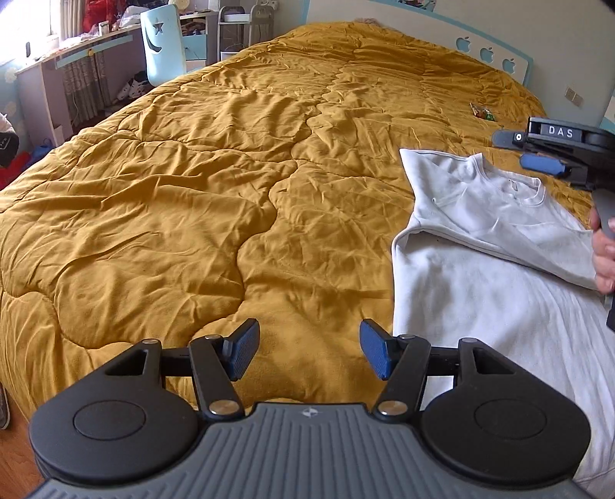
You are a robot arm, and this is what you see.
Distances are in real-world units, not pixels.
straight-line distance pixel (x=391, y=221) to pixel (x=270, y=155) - 7.9 in.
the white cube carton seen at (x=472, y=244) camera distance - White cube carton not found.
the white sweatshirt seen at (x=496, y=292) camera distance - 10.2 in.
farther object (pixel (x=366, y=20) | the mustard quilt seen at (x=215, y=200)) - Pixel (x=366, y=20).
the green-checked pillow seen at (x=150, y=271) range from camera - Green-checked pillow not visible.
